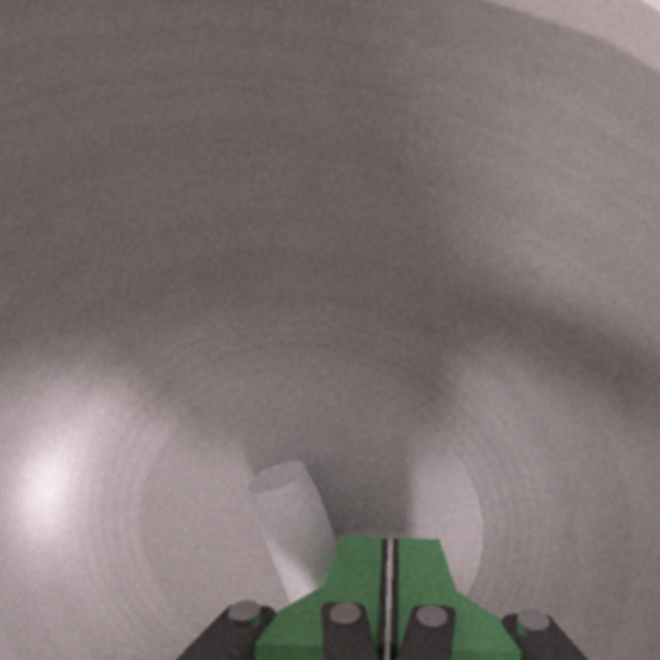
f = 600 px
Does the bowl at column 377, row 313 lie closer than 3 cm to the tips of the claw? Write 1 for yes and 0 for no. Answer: 0
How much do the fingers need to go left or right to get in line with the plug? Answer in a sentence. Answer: The lateral move that lines the hand up with the plug is 1.8 cm left.
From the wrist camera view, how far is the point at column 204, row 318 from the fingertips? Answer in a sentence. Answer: From the fingertips, the distance to the point at column 204, row 318 comes to 6.2 cm.
